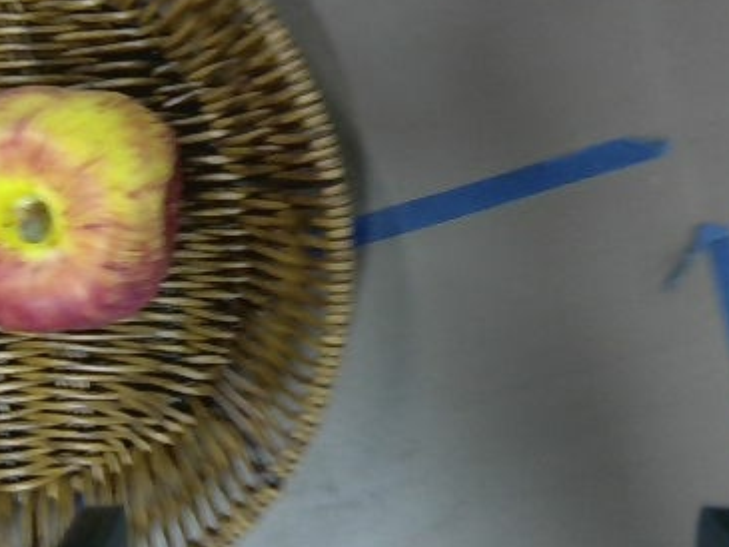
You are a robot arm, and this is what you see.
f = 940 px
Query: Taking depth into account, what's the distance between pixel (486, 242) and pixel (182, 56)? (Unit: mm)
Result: About 119 mm.
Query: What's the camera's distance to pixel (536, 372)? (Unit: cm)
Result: About 33.5 cm.
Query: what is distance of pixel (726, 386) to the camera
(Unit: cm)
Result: About 33.8 cm.
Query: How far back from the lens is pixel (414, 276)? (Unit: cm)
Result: About 32.4 cm.
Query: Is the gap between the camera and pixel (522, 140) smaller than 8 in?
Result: No.
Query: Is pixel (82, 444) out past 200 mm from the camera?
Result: Yes.
